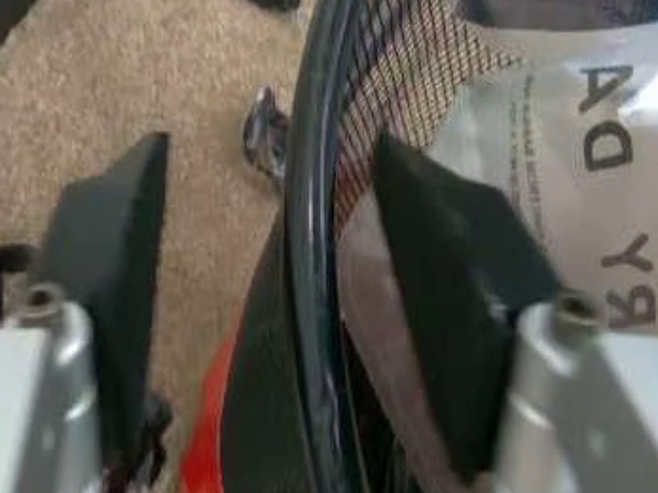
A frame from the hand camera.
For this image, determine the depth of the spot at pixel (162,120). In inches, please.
15.6 in
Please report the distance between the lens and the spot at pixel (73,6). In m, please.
0.389 m
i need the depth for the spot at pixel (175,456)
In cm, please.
35.2 cm
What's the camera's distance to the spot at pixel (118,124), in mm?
381 mm
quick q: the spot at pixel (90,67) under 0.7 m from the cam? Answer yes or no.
yes
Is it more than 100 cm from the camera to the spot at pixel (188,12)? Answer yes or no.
no
